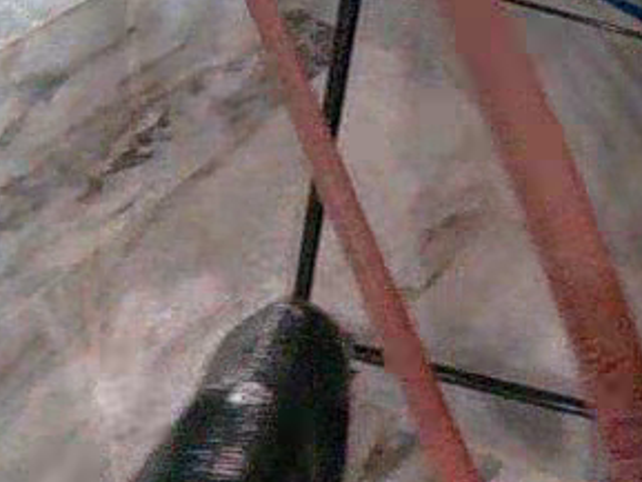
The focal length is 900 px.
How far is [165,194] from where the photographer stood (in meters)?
0.94

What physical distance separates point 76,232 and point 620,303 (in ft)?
2.83

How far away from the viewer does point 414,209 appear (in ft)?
3.08

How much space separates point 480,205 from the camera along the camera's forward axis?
944mm

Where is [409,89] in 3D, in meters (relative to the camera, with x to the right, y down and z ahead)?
(0.102, -0.169, 1.030)

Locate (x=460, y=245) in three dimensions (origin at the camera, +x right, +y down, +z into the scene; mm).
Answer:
(144, 5, 915)

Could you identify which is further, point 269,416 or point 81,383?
point 81,383

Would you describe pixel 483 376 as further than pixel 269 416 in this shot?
Yes

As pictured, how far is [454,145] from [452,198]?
7.2 centimetres

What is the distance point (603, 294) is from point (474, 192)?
2.867 feet

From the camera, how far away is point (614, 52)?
1063 mm

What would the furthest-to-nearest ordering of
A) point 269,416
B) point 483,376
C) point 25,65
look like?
point 25,65 > point 483,376 > point 269,416

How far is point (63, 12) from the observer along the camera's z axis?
42.46 inches

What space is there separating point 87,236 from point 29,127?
0.15m

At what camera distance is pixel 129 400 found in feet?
2.67

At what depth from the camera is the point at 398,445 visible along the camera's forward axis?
0.80m

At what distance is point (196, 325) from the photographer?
0.86 metres

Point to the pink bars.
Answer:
(567,272)
